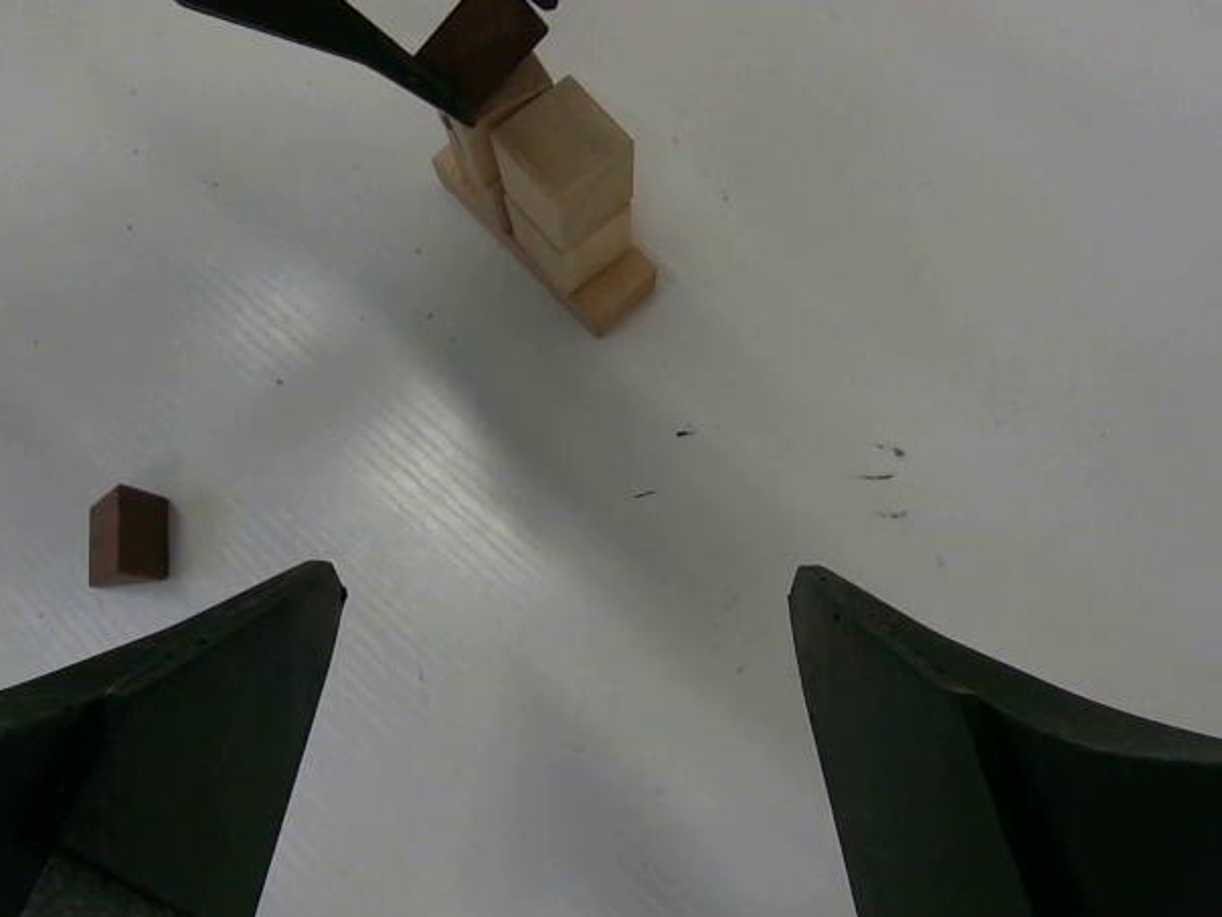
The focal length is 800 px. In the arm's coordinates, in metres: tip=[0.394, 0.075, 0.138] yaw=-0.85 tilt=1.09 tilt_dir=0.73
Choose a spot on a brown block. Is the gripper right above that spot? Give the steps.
Brown block: at (132, 517)
Where the gripper would land: (587, 615)
Gap right in the image ≈ -0.154 m
Gap up in the image ≈ 0.031 m
Image right, in the arm's axes = (cos(yaw), sin(yaw)) = (cos(-0.85), sin(-0.85)) = (0.660, -0.751)
Image up, in the arm's axes = (-sin(yaw), cos(yaw)) = (0.751, 0.660)
Move = gap right * image right + gap up * image up = -0.154 * (0.660, -0.751) + 0.031 * (0.751, 0.660) = (-0.078, 0.136) m
Goal = tip + move = (0.394, 0.075) + (-0.078, 0.136) = (0.316, 0.211) m
Distance to move = sqrt((-0.078)^2 + 0.136^2) = 0.157 m
Lined up (within 0.02 m)? 0.157 >= 0.02, so no
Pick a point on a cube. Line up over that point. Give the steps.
Cube: at (577, 264)
Where the gripper would land: (587, 615)
Gap right in the image ≈ -0.002 m
Gap up in the image ≈ 0.111 m
Image right, in the arm's axes = (cos(yaw), sin(yaw)) = (cos(-0.85), sin(-0.85)) = (0.660, -0.751)
Image up, in the arm's axes = (-sin(yaw), cos(yaw)) = (0.751, 0.660)
Move = gap right * image right + gap up * image up = -0.002 * (0.660, -0.751) + 0.111 * (0.751, 0.660) = (0.082, 0.075) m
Goal = tip + move = (0.394, 0.075) + (0.082, 0.075) = (0.476, 0.150) m
Distance to move = sqrt(0.082^2 + 0.075^2) = 0.111 m
Lined up before the move (within 0.02 m)? 0.111 >= 0.02, so no
